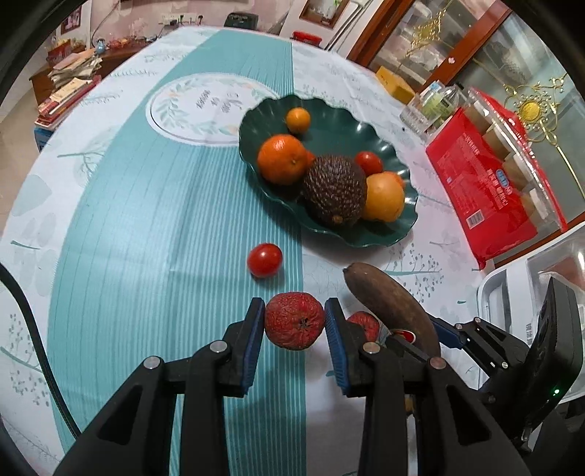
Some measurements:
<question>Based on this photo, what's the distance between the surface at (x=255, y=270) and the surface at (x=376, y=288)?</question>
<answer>3.7 inches</answer>
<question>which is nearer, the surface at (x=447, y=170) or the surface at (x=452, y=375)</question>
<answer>the surface at (x=452, y=375)</answer>
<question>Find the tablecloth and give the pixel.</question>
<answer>(x=146, y=220)</answer>
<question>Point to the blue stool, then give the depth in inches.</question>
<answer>I can't answer that: there isn't a blue stool in the photo.</answer>
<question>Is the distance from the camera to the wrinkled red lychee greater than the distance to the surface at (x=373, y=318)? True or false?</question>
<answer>false</answer>
